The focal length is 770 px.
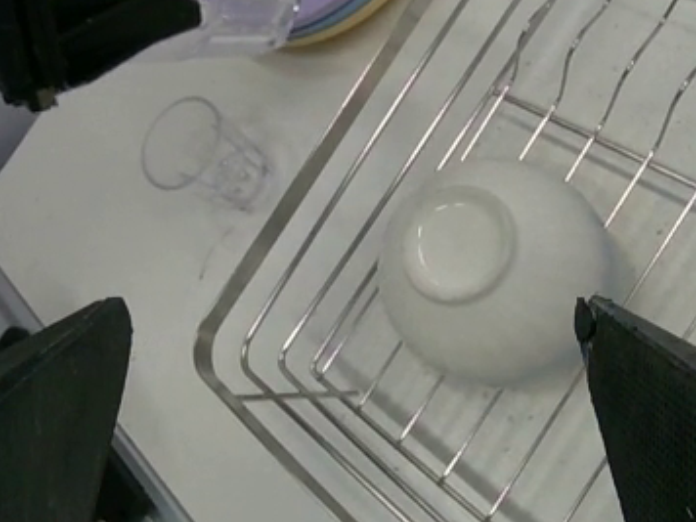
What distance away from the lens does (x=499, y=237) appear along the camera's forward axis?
13.41 inches

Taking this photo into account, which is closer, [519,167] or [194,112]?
[519,167]

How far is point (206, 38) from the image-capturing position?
1.187 ft

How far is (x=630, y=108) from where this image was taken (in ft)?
1.38

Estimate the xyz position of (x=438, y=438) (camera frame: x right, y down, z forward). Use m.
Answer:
(0.049, 0.096, 0.424)

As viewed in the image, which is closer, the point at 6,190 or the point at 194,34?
the point at 194,34

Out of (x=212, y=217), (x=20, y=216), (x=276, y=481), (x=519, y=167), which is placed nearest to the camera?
(x=519, y=167)

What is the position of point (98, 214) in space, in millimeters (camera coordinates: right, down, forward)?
(-196, -37, 604)

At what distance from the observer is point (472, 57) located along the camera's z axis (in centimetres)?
47.8

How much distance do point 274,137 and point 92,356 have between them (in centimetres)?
42.0

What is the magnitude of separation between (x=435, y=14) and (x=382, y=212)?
5.48 inches

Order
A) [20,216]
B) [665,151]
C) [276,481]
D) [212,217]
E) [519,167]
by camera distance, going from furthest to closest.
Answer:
[20,216] > [212,217] > [276,481] > [665,151] > [519,167]

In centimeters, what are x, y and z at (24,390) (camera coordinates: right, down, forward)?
(-4.3, 1.7, 10.4)

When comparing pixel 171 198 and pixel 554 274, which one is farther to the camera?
pixel 171 198

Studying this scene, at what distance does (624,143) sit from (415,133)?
0.424 ft

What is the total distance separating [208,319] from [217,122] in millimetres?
219

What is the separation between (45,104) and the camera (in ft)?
0.92

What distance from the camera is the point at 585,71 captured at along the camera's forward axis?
17.28 inches

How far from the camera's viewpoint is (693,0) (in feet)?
1.37

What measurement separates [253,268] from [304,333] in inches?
4.12

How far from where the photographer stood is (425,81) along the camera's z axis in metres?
0.49

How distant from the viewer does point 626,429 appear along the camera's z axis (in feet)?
0.40
